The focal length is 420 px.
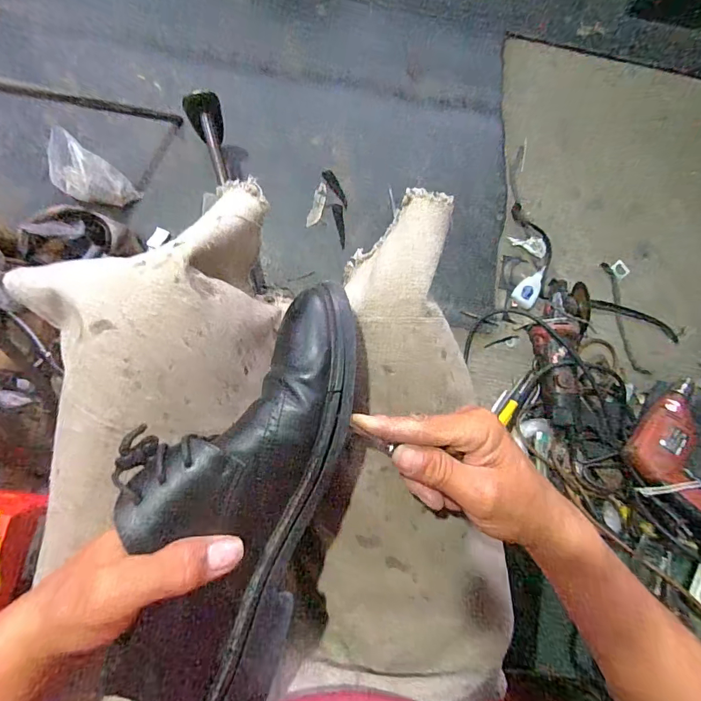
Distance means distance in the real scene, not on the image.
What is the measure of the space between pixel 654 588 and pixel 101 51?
1.21m

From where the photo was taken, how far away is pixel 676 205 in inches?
31.00

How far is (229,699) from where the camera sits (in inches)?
10.01

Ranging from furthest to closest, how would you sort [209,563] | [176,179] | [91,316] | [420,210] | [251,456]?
[176,179], [420,210], [91,316], [251,456], [209,563]

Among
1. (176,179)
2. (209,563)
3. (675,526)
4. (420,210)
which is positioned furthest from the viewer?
(176,179)

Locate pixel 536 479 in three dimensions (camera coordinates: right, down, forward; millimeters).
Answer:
(120, 83, 275)

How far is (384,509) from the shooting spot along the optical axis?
319 mm

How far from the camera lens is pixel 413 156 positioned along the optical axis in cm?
79.9

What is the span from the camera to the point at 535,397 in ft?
2.49

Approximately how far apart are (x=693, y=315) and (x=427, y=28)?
2.424ft

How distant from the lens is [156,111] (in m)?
0.73

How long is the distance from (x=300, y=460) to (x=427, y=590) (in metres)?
0.16

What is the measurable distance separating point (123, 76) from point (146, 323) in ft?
2.25

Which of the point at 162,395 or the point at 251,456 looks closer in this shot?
the point at 251,456

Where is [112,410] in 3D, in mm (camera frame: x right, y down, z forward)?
(-157, 39, 285)

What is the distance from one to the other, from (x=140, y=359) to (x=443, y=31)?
852mm

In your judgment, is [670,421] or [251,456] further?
[670,421]

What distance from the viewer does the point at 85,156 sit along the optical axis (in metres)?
0.65

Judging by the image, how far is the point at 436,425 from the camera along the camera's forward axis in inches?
10.94

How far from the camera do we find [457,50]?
0.78m

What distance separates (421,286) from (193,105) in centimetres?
50.9

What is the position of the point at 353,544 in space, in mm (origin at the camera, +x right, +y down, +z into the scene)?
(3, 149, 332)

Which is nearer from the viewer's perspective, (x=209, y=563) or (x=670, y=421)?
(x=209, y=563)
